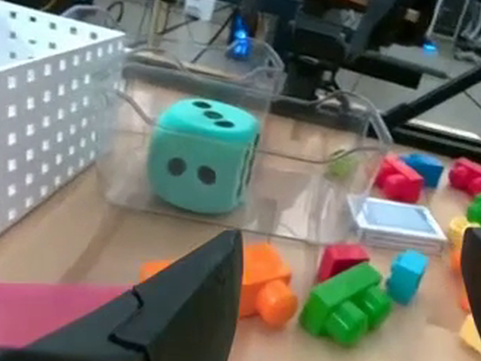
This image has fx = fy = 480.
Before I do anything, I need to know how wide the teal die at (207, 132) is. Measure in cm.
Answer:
8.4 cm or so.
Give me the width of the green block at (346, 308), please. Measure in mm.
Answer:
Best guess: 44 mm.
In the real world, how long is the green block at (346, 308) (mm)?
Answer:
Roughly 62 mm at its longest.
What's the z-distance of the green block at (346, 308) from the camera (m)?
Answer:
It's about 0.319 m away.
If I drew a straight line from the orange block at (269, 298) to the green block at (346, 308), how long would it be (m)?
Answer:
Roughly 0.053 m in a straight line.
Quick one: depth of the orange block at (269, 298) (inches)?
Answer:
Looks like 12.4 in.
